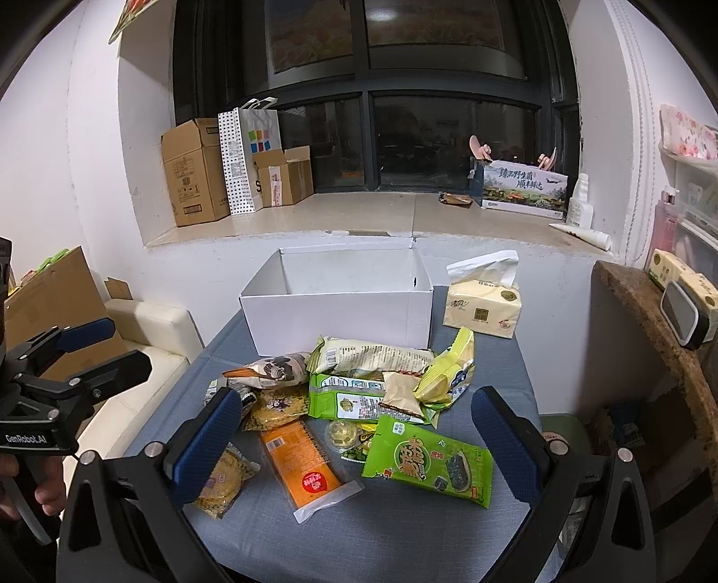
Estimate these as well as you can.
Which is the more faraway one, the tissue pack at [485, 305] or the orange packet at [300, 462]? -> the tissue pack
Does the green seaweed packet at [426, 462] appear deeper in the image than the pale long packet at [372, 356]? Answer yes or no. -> no
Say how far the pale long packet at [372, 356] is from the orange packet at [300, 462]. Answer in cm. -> around 16.5cm
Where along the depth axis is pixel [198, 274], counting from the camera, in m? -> around 0.759m
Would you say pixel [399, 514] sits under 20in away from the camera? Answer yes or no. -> yes
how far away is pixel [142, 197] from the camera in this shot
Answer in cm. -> around 70.1cm
